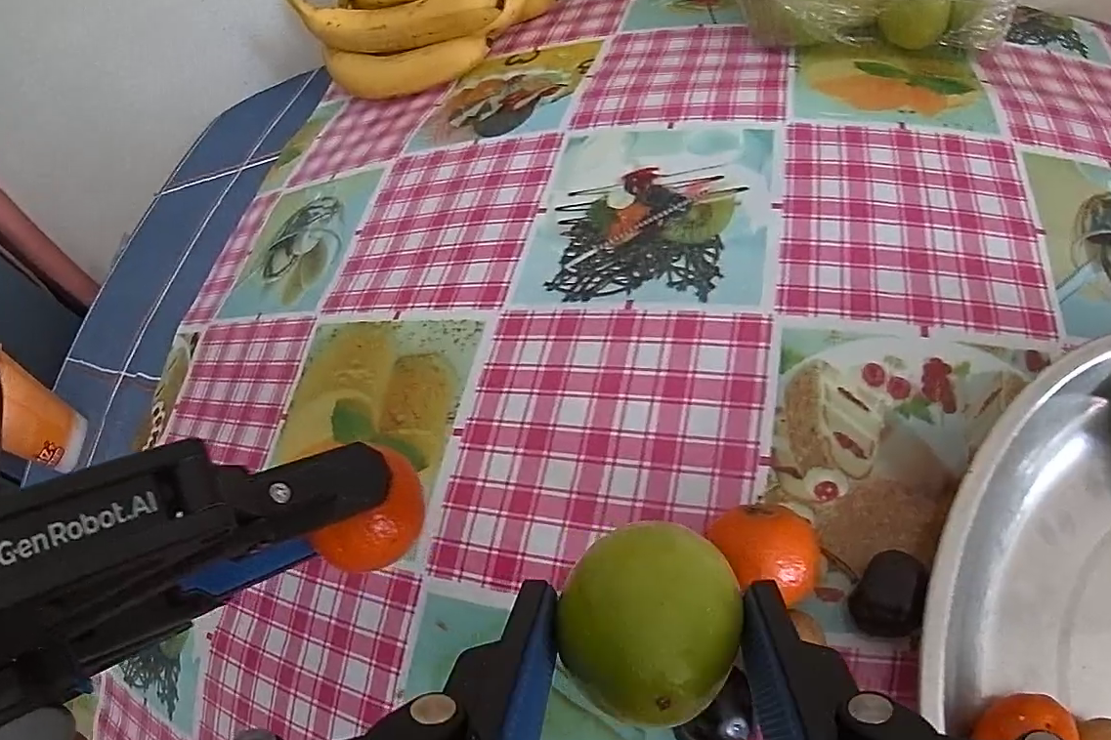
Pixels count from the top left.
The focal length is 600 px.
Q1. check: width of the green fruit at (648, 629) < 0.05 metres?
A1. yep

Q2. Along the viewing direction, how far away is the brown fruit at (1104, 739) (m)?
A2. 0.130 metres

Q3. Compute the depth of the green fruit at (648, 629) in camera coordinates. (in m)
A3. 0.100 metres

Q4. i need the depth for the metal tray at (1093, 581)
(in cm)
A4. 16.7 centimetres

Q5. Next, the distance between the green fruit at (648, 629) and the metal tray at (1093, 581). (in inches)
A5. 6.9 inches

